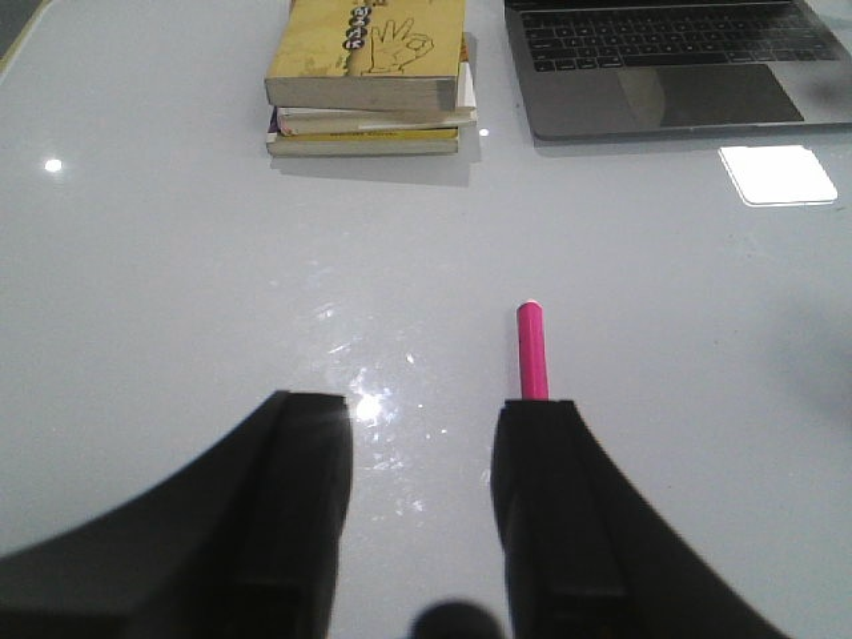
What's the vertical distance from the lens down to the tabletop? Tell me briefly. It's 336 mm up.
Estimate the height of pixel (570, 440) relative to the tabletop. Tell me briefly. It's 242 mm up.
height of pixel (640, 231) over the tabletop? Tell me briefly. It's 0 mm up.
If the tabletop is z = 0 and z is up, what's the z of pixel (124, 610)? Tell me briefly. Its height is 273 mm.
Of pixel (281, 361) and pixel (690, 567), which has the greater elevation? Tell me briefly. Pixel (690, 567) is higher.
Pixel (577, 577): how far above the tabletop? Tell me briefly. Its height is 259 mm.
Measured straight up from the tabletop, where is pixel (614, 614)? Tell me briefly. Its height is 259 mm.
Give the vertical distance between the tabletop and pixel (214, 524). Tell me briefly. Its height is 262 mm.
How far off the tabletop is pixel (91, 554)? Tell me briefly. Its height is 268 mm.
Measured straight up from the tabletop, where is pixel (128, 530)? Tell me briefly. It's 265 mm up.
